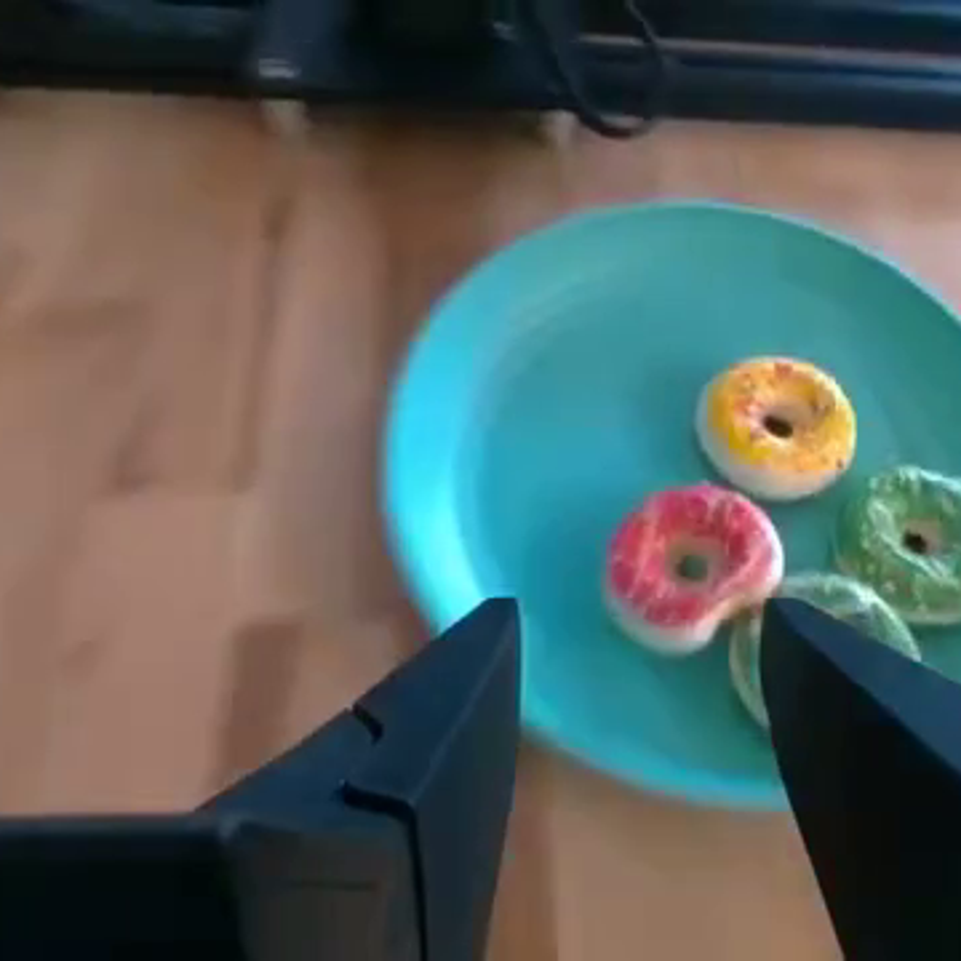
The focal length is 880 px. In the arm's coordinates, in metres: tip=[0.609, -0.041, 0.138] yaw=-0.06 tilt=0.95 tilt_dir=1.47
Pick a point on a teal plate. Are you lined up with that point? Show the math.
Teal plate: pixel (503, 457)
Going straight down, the gripper lands at: (587, 848)
Error right in the picture ≈ -0.026 m
Error up in the picture ≈ 0.105 m
Picture right, in the arm's axes = (cos(yaw), sin(yaw)) = (cos(-0.06), sin(-0.06)) = (0.998, -0.060)
Picture up, in the arm's axes = (-sin(yaw), cos(yaw)) = (0.060, 0.998)
Move = error right * picture right + error up * picture up = -0.026 * (0.998, -0.060) + 0.105 * (0.060, 0.998) = (-0.020, 0.106) m
Goal = tip + move = (0.609, -0.041) + (-0.020, 0.106) = (0.589, 0.065) m
Length of the move = sqrt((-0.020)^2 + 0.106^2) = 0.108 m
Lined up (within 0.02 m)? 0.108 >= 0.02, so no
